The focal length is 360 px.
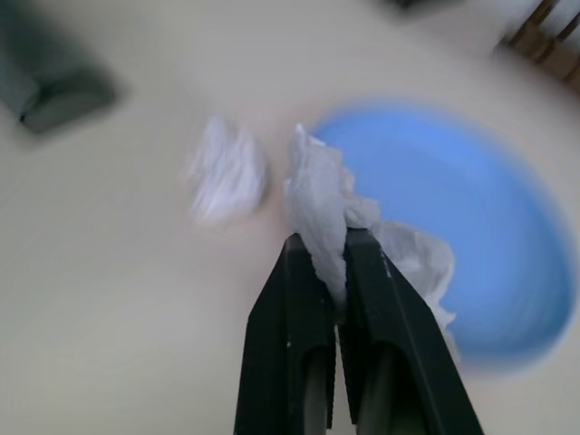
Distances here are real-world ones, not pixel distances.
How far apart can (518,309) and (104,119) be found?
1.003 ft

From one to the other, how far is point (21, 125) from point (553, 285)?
35.8cm

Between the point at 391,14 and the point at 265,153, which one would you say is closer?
the point at 265,153

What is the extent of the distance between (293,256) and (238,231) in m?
0.158

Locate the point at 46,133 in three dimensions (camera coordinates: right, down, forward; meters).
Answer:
(-0.159, -0.055, 0.233)

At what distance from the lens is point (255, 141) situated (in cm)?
25.2

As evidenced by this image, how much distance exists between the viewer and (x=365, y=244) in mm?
72

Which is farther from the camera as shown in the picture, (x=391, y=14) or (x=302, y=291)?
(x=391, y=14)

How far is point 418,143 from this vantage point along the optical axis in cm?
29.3

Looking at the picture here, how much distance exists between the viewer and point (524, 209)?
10.63 inches

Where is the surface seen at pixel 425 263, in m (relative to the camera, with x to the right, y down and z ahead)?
(0.039, 0.013, 0.099)

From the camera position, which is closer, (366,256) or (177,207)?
(366,256)

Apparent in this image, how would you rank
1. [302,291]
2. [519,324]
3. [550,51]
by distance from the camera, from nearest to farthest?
[302,291]
[519,324]
[550,51]

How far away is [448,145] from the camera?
0.295 metres

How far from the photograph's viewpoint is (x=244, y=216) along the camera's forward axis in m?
0.232

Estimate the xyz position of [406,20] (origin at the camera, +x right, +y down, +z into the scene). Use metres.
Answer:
(0.149, -0.244, 0.441)

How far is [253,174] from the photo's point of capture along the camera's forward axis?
22.7cm

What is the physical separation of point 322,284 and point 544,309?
0.228 metres

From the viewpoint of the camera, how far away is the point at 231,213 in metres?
0.231

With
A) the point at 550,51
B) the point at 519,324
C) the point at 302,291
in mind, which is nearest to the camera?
the point at 302,291

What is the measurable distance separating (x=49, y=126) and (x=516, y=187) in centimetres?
33.9

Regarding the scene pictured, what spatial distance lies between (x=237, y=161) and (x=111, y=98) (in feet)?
0.372

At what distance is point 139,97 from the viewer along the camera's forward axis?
267 millimetres
